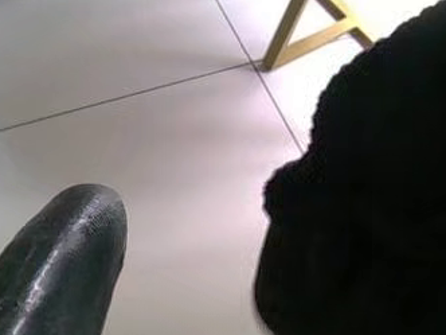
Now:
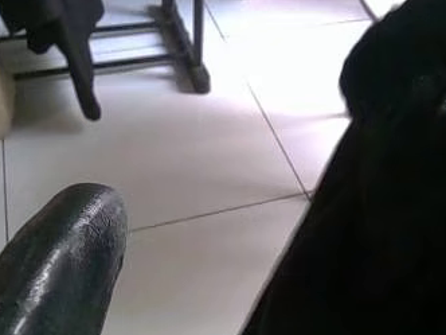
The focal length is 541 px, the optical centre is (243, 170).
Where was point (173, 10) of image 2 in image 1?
out of view
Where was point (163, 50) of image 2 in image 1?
out of view
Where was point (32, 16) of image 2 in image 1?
out of view
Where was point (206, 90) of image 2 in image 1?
out of view
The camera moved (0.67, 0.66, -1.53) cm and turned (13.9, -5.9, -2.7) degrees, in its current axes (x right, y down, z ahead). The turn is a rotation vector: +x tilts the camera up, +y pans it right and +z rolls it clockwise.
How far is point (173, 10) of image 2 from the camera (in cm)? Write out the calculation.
In image 1: out of view, so can't triangulate
Estimated depth: about 134.4 cm
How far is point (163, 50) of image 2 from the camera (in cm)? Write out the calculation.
In image 1: out of view, so can't triangulate
Estimated depth: about 131.7 cm
